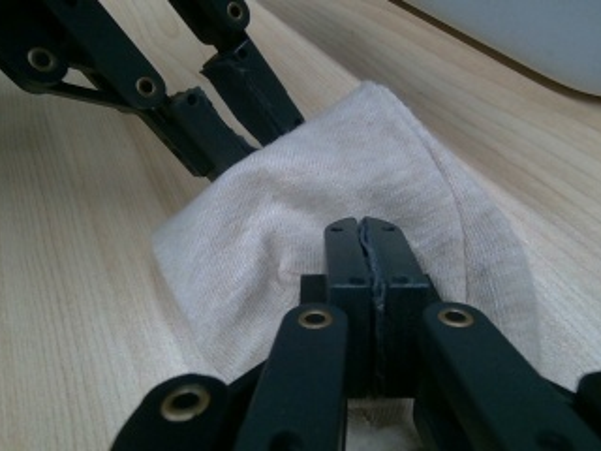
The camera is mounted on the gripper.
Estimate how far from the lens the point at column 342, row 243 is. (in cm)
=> Looks like 8.4 centimeters.
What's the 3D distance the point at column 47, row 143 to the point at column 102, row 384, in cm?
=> Roughly 12.5 centimeters in a straight line.
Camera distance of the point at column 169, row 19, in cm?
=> About 23.4 centimeters from the camera.
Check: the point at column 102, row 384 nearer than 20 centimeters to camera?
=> Yes.
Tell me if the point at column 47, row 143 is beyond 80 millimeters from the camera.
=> Yes.
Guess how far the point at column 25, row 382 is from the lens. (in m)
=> Somewhere near 0.127 meters.
